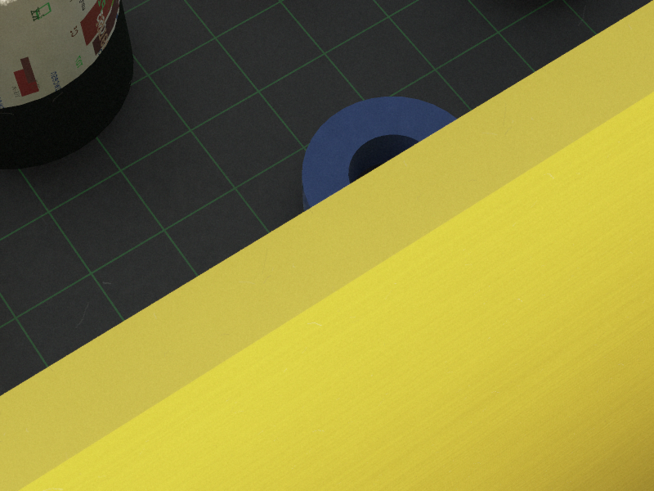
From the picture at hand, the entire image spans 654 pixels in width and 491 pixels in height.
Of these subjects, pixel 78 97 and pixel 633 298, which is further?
pixel 78 97

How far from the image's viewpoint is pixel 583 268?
40.6 centimetres

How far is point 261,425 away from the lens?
345mm

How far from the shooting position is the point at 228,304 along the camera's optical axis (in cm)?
30.8

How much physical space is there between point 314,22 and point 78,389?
0.953 ft

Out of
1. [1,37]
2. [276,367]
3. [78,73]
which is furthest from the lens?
[78,73]

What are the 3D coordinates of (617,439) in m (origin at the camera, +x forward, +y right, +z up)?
(0.632, 0.127, -0.085)

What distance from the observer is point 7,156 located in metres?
0.52

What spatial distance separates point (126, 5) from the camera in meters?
0.57

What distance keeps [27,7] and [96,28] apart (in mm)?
41

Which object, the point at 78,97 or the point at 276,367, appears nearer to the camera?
the point at 276,367

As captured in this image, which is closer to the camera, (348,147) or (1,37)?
(1,37)

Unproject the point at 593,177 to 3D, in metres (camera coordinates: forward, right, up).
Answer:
(0.353, 0.065, 0.017)

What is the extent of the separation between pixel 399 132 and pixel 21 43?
0.14m

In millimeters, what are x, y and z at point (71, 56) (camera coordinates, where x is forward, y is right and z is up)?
(491, -87, 64)

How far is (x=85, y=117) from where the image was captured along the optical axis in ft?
1.72

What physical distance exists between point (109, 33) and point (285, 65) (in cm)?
7.5

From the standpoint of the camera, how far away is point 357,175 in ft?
1.73

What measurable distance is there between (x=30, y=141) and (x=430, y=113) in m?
0.14

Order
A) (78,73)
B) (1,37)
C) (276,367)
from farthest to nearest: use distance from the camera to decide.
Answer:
1. (78,73)
2. (1,37)
3. (276,367)

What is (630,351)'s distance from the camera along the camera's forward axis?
0.52m

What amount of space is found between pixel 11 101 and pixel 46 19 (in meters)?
0.04

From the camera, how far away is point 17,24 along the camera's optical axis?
46.1 cm
